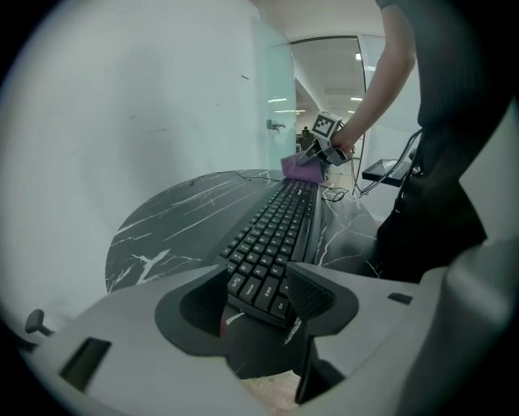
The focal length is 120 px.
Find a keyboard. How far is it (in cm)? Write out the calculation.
Location: (278, 233)
Endpoints: (228, 232), (314, 260)
Apparent span = sqrt((314 - 228)**2 + (260 - 232)**2) = 90 px
Real span ~ 15.0 cm
Distance from the camera = focal length * real span / apparent span = 120 * 15.0 / 90 = 20.0 cm
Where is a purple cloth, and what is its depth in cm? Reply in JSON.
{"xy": [310, 172], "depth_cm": 42.0}
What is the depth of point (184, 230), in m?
0.254
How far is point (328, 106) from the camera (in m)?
3.104
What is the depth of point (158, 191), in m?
0.483
